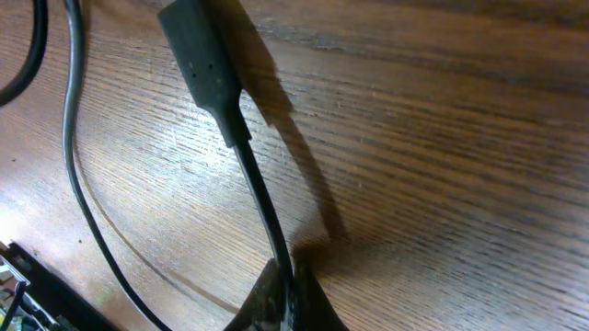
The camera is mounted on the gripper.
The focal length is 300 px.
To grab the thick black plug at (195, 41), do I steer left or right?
Left
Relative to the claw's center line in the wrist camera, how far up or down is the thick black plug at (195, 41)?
Up: 6.8 centimeters
